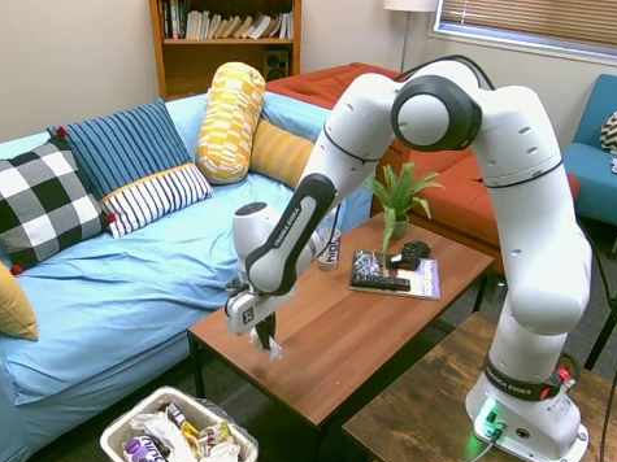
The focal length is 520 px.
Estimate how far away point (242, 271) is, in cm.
104.2
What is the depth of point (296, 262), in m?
0.897
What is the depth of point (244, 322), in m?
1.064
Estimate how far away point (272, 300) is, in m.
1.117
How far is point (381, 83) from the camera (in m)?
0.766
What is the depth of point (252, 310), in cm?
107.5
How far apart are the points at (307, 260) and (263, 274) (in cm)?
9.7
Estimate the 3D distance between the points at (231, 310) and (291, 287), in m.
0.170
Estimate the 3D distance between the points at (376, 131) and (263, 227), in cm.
30.3
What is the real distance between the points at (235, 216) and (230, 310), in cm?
19.1
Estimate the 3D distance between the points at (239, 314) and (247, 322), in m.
0.034
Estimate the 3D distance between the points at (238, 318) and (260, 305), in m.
0.066
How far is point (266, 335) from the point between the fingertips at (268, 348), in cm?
4.9
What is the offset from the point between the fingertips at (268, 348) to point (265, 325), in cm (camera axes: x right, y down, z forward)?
-0.4, -5.8, -4.8
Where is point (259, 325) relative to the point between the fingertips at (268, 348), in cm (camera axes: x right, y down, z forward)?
-1.7, -6.0, -6.1
